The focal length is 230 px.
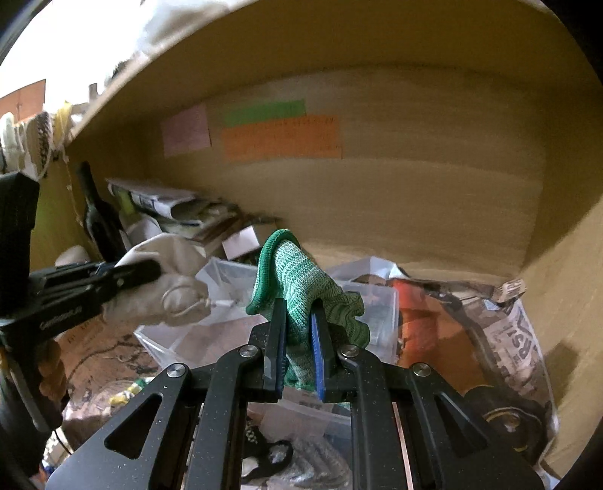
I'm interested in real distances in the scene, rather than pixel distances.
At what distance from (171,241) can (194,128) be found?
304 mm

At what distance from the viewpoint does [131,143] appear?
0.405 m

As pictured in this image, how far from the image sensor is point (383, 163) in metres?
0.283

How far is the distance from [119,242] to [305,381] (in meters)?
0.366

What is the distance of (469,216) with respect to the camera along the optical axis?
0.851 feet

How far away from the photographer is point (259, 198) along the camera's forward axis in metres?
0.397

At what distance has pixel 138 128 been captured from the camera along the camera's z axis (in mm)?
398

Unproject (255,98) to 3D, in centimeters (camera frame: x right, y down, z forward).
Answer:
(-6.2, -23.4, 30.2)

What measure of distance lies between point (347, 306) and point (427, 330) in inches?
8.17

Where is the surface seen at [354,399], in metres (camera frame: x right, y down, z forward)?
(0.019, 0.049, 0.064)

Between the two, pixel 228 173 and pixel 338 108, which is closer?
pixel 338 108

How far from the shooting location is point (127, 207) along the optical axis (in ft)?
1.098

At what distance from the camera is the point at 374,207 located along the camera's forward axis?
0.320 metres

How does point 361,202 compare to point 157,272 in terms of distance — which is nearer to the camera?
point 157,272

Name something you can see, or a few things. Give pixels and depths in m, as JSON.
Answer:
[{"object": "green knitted glove", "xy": [302, 279], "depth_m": 0.110}]

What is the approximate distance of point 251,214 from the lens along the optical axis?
0.387 m

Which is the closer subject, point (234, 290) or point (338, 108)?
point (338, 108)

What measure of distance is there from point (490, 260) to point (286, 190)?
0.352 m
